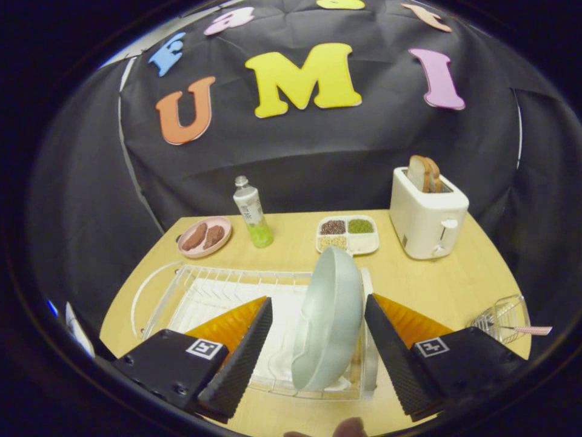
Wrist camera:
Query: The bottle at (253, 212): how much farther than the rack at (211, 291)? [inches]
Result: 3.1 in
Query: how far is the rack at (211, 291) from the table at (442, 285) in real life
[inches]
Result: 21.1 in
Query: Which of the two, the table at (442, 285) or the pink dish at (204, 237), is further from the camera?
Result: The pink dish
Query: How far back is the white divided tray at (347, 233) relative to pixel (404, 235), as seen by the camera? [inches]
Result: 4.1 in
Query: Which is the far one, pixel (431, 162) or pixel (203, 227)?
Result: Pixel (203, 227)
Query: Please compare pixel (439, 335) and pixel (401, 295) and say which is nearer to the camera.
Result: Pixel (439, 335)
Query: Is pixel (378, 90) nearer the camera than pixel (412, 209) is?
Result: Nope
